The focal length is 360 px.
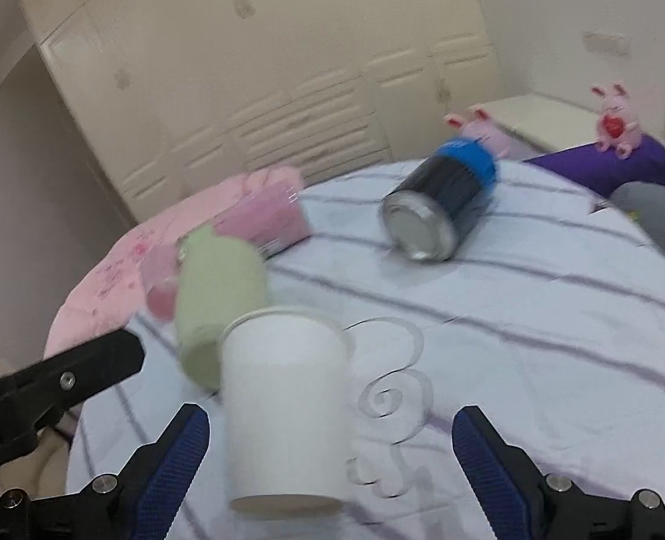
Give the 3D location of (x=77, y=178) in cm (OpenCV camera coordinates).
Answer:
(-234.1, -93.2, 268.4)

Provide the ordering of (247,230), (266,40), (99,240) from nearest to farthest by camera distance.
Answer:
(247,230) < (266,40) < (99,240)

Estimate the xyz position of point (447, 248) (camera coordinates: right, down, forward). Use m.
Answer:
(0.083, -0.017, 0.253)

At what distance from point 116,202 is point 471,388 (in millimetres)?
3764

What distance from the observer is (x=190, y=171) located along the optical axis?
77.07 inches

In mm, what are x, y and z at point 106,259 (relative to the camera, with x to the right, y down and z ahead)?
(-893, -67, 1241)

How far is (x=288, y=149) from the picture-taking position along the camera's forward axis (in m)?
1.94

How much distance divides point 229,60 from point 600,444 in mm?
2057

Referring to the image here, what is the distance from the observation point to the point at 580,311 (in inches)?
6.98

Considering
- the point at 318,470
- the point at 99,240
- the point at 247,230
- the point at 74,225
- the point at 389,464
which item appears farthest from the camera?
the point at 99,240

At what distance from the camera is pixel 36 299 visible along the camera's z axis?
1.87 meters

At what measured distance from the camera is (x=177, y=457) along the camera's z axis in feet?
0.27

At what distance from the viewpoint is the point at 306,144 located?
6.334 feet

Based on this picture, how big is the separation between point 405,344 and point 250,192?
1237 mm

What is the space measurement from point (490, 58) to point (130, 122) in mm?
2070

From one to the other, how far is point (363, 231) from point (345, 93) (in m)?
1.71

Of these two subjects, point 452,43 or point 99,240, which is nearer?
point 452,43

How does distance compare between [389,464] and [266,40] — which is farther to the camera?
[266,40]

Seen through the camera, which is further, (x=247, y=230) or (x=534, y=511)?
(x=247, y=230)

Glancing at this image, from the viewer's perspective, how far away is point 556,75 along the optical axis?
120.6cm

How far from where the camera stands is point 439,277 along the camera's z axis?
0.25 m

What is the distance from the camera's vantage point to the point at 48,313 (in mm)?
1940

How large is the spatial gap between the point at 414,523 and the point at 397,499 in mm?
15
